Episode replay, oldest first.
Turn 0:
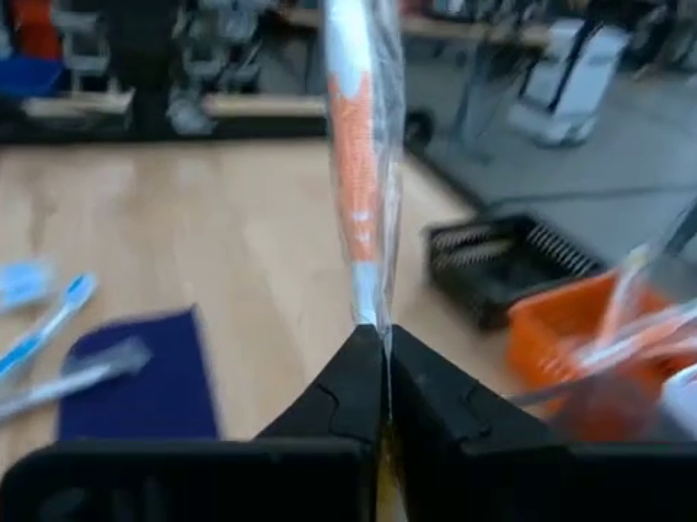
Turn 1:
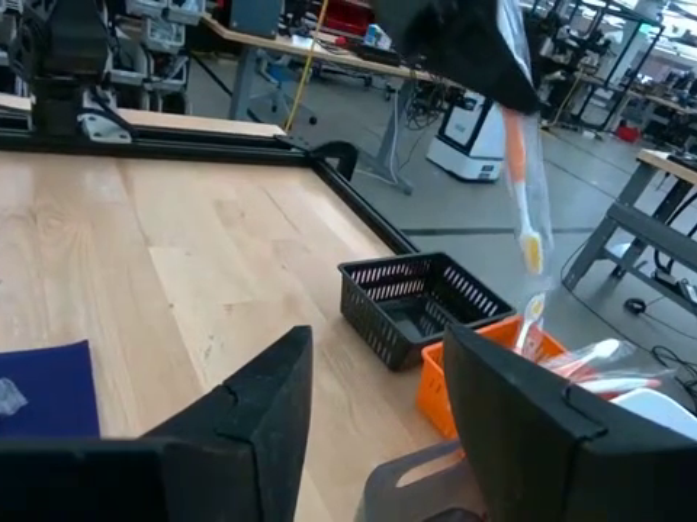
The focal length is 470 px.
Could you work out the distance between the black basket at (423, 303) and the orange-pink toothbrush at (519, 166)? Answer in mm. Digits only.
248
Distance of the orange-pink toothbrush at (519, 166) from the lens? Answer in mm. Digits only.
312
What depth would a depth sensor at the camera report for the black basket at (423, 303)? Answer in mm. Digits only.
532
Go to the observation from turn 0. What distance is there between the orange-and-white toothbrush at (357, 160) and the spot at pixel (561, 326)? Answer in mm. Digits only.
359
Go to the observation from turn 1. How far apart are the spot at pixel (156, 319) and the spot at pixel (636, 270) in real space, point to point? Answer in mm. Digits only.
2918
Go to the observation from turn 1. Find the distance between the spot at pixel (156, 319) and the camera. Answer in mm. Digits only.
387
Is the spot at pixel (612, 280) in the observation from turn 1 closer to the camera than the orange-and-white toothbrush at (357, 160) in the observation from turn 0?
no
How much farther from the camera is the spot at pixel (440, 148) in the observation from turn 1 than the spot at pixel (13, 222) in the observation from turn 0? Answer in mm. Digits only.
3356
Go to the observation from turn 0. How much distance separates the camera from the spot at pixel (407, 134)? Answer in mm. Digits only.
789
